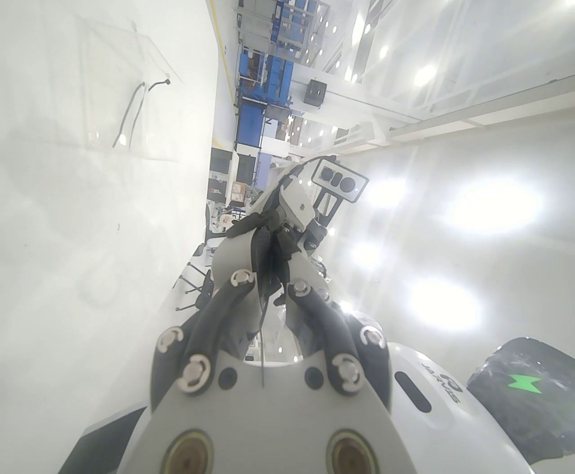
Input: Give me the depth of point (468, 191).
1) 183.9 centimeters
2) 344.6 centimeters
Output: 2
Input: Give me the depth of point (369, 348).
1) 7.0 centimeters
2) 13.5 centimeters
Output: 1
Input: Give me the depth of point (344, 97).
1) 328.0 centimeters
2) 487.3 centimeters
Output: 2
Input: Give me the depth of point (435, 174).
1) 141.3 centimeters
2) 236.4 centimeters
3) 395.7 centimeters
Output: 3
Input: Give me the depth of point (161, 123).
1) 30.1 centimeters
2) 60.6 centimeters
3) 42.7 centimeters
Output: 1
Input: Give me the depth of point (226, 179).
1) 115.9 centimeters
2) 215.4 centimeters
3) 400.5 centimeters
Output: 2
